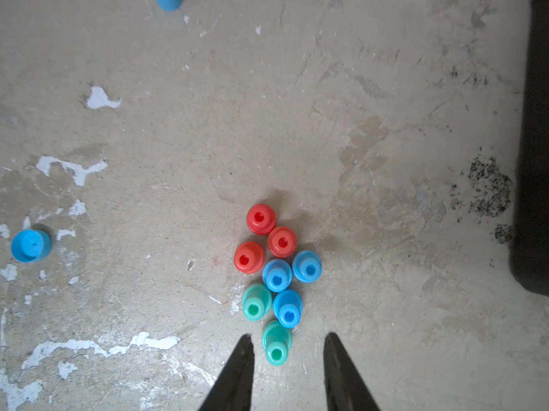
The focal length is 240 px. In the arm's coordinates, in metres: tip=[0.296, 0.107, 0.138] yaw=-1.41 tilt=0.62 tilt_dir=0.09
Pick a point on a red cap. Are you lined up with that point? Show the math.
Red cap: pixel (282, 241)
Where the gripper would land, going straight down: (282, 299)
Error right in the image ≈ 0.000 m
Error up in the image ≈ 0.044 m
Image right, in the arm's axes = (cos(yaw), sin(yaw)) = (cos(-1.41), sin(-1.41)) = (0.160, -0.987)
Image up, in the arm's axes = (-sin(yaw), cos(yaw)) = (0.987, 0.160)
Move = error right · image right + error up · image up = 0.000 · (0.160, -0.987) + 0.044 · (0.987, 0.160) = (0.043, 0.007) m
Goal = tip + move = (0.296, 0.107) + (0.043, 0.007) = (0.339, 0.114) m
Length of the move = √(0.043² + 0.007²) = 0.044 m
Lined up (within 0.02 m)? 0.044 ≥ 0.02, so no
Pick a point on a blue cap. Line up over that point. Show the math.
Blue cap: pixel (29, 246)
Where the gripper would land, going straight down: (282, 299)
Error right in the image ≈ -0.220 m
Error up in the image ≈ 0.038 m
Image right, in the arm's axes = (cos(yaw), sin(yaw)) = (cos(-1.41), sin(-1.41)) = (0.160, -0.987)
Image up, in the arm's axes = (-sin(yaw), cos(yaw)) = (0.987, 0.160)
Move = error right · image right + error up · image up = -0.220 · (0.160, -0.987) + 0.038 · (0.987, 0.160) = (0.002, 0.223) m
Goal = tip + move = (0.296, 0.107) + (0.002, 0.223) = (0.298, 0.330) m
Length of the move = √(0.002² + 0.223²) = 0.223 m
Lined up already (within 0.02 m)? 0.223 ≥ 0.02, so no
